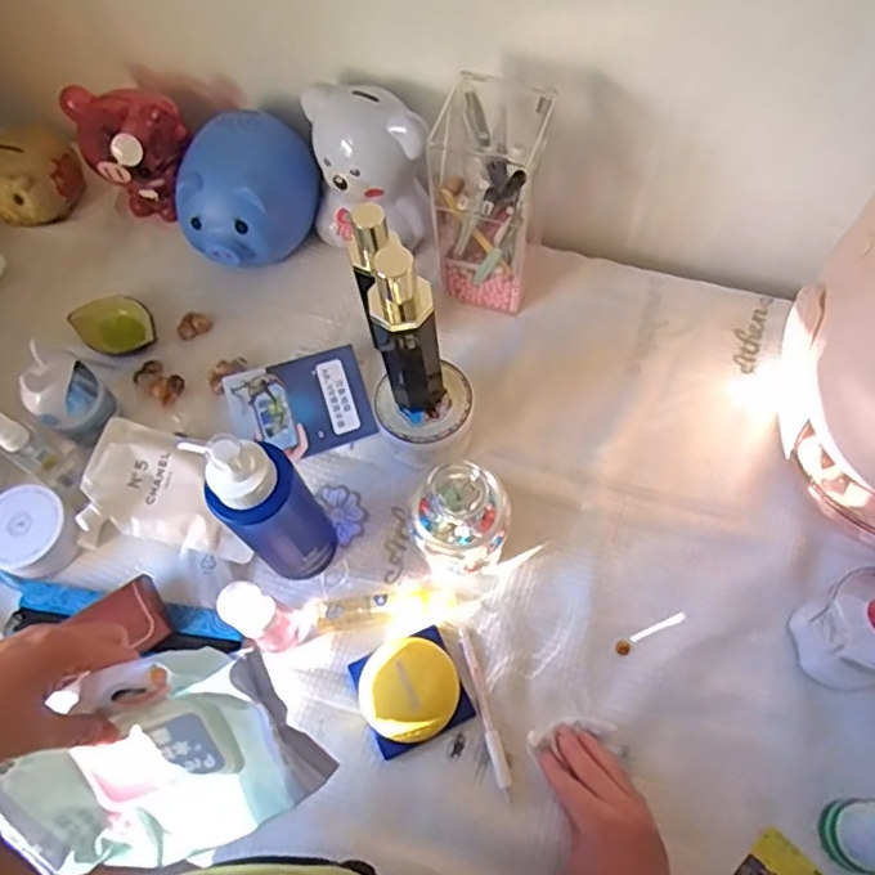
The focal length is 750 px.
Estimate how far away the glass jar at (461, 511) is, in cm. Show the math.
Edge pixels: (461, 461), (461, 574)
Physical size ≈ 9.3 cm
Size in pixels = 574 − 461 = 113 px
Distance from the camera = focal length × physical size ÷ size in pixels = 750 × 9.3 ÷ 113 = 61.7 cm
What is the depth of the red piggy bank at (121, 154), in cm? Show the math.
Edge pixels: (138, 88), (138, 217)
Physical size ≈ 14.1 cm
Size in pixels = 217 − 88 = 129 px
Distance from the camera = focal length × physical size ÷ size in pixels = 750 × 14.1 ÷ 129 = 82.0 cm
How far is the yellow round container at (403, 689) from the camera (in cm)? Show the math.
Edge pixels: (409, 636), (409, 743)
Physical size ≈ 8.6 cm
Size in pixels = 743 − 636 = 107 px
Distance from the camera = focal length × physical size ÷ size in pixels = 750 × 8.6 ÷ 107 = 60.3 cm
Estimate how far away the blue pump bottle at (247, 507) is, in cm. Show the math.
Edge pixels: (217, 436), (313, 577)
Physical size ≈ 13.2 cm
Size in pixels = √((313 − 217)² + (577 − 436)²) = 171 px
Distance from the camera = focal length × physical size ÷ size in pixels = 750 × 13.2 ÷ 171 = 57.9 cm
